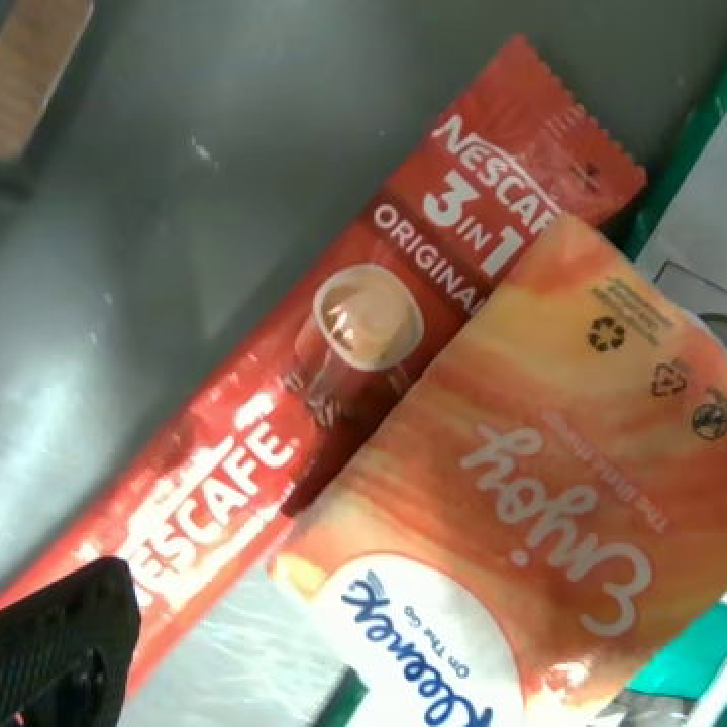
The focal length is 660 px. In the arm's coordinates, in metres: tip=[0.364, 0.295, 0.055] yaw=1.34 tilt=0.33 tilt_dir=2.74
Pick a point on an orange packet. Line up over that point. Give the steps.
Orange packet: at (584, 475)
Going straight down, the gripper lands at: (437, 588)
Gap right in the picture ≈ 0.021 m
Gap up in the picture ≈ 0.018 m
Picture right, in the arm's axes = (cos(yaw), sin(yaw)) = (cos(1.34), sin(1.34)) = (0.229, 0.973)
Picture up, in the arm's axes = (-sin(yaw), cos(yaw)) = (-0.973, 0.229)
Move = gap right × picture right + gap up × picture up = 0.021 × (0.229, 0.973) + 0.018 × (-0.973, 0.229) = (-0.013, 0.025) m
New position = tip + move = (0.364, 0.295) + (-0.013, 0.025) = (0.351, 0.320) m
Length of the move = √((-0.013)² + 0.025²) = 0.028 m
Already lined up (within 0.02 m)? 0.028 ≥ 0.02, so no
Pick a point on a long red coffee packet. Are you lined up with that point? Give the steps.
Long red coffee packet: at (515, 162)
Going straight down, the gripper lands at: (437, 588)
Gap right in the picture ≈ 0.014 m
Gap up in the picture ≈ 0.065 m
Picture right, in the arm's axes = (cos(yaw), sin(yaw)) = (cos(1.34), sin(1.34)) = (0.229, 0.973)
Picture up, in the arm's axes = (-sin(yaw), cos(yaw)) = (-0.973, 0.229)
Move = gap right × picture right + gap up × picture up = 0.014 × (0.229, 0.973) + 0.065 × (-0.973, 0.229) = (-0.060, 0.029) m
New position = tip + move = (0.364, 0.295) + (-0.060, 0.029) = (0.304, 0.324) m
Length of the move = √((-0.060)² + 0.029²) = 0.067 m
Lined up (within 0.02 m)? 0.067 ≥ 0.02, so no
